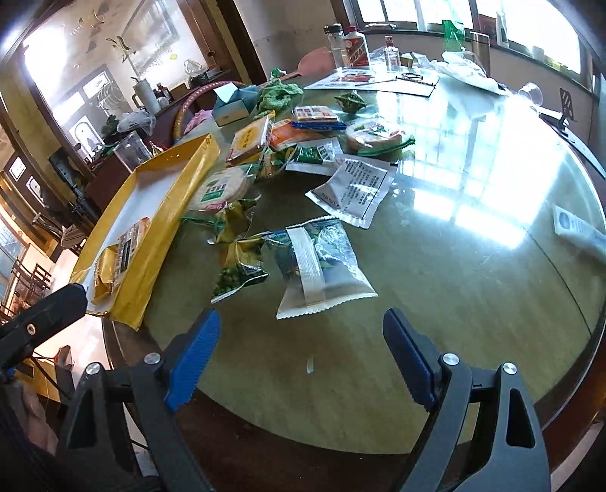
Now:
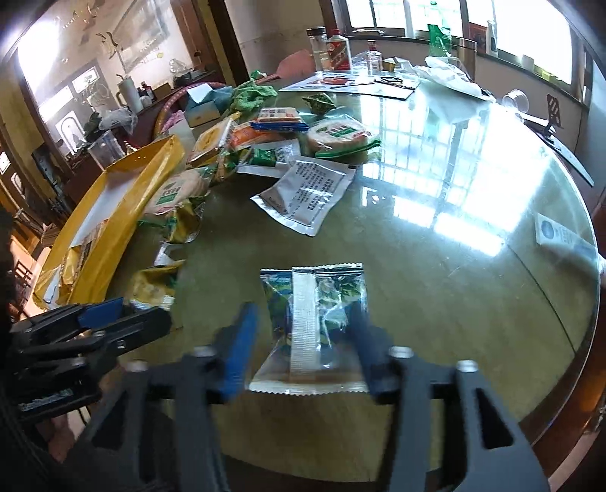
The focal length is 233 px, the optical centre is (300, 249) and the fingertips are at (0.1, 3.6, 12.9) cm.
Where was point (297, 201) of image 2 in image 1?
[348, 196]
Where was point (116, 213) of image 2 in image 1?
[159, 211]
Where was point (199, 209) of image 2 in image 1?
[250, 210]
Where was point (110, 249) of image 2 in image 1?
[155, 246]
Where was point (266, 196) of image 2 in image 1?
[318, 192]
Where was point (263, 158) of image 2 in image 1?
[307, 156]
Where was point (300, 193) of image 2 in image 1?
[350, 189]
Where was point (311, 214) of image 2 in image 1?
[362, 208]
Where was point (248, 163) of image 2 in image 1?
[295, 161]
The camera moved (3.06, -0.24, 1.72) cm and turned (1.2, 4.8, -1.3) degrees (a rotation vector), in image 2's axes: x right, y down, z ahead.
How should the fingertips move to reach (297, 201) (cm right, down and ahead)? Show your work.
Match in image 1: (348, 196)
Lens distortion: small
Corrected for the turn = (348, 196) rotated by (-1.2, -4.8, 1.3) degrees = (329, 203)
Disparity in x = 329 - 297 = 32 px
Pixels from centre = 329 - 300 = 29 px
Depth = (focal length * move right - pixels from centre * move ahead) / disparity = (233 * 3.06 - 29 * 1.72) / 32 = (712.98 - 49.88) / 32 = 663.1 / 32 = 20.7 cm
Right of the camera: about -0.2 cm
Down from the camera: about -4.4 cm
From the fingertips = (right, down, depth) - fingertips = (-0.2, -4.4, 20.7) - (0.1, 3.6, 12.9) = (-0.3, -8.0, 7.8) cm
Is that point where the fingertips would close? no
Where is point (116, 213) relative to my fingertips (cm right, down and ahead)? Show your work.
Match in image 1: (159, 211)
Lens distortion: too large to triangulate
Depth: about 20.3 cm
Right of the camera: about -21.2 cm
Down from the camera: about -4.1 cm
From the fingertips = (right, down, depth) - fingertips = (-21.2, -4.1, 20.3) - (0.1, 3.6, 12.9) = (-21.3, -7.7, 7.4) cm
Is that point where the fingertips would close? no
